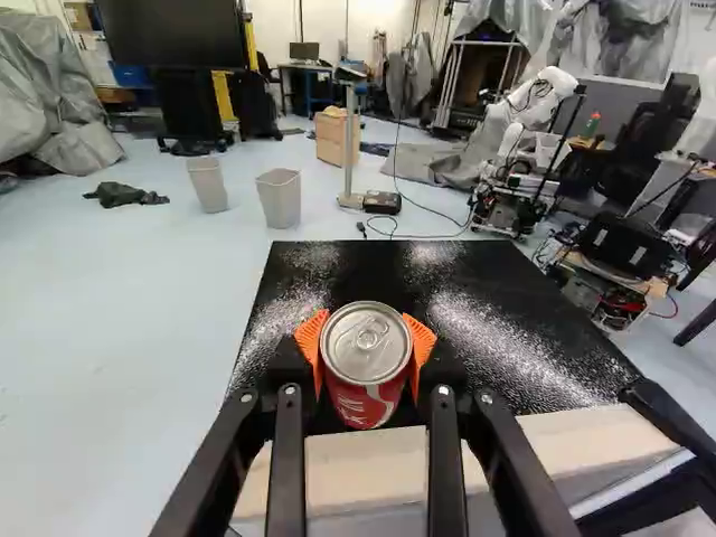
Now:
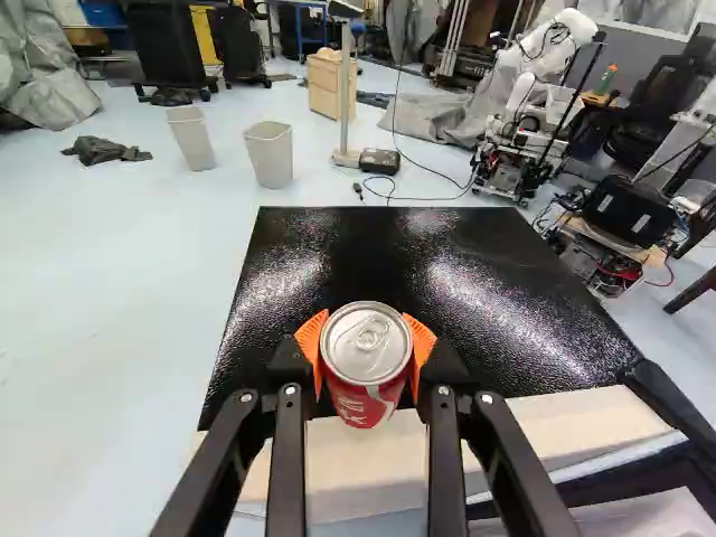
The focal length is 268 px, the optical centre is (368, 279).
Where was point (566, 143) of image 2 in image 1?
[558, 184]
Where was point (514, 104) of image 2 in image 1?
[505, 150]
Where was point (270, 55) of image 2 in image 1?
[282, 113]
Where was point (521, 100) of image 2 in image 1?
[512, 146]
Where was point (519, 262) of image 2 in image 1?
[516, 289]
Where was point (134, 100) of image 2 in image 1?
[156, 150]
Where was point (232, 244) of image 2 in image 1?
[239, 280]
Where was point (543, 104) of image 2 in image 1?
[532, 150]
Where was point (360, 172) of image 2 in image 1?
[364, 213]
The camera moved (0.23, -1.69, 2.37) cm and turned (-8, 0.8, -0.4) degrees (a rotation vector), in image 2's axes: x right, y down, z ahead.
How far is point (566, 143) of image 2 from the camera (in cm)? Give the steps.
Match in image 1: (558, 184)
Lens distortion: small
Without the rotation = (558, 184) rotated by (8, -0.8, 0.4) degrees = (565, 142)
Shift in x = 565 - 566 = -1 px, too small to triangulate
Estimated depth ~ 180.5 cm
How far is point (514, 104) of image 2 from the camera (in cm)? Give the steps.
Match in image 1: (505, 150)
Lens distortion: small
Without the rotation = (505, 150) rotated by (8, -0.8, 0.4) degrees = (512, 103)
Shift in x = 512 - 514 = -2 px, too small to triangulate
Estimated depth ~ 189.2 cm
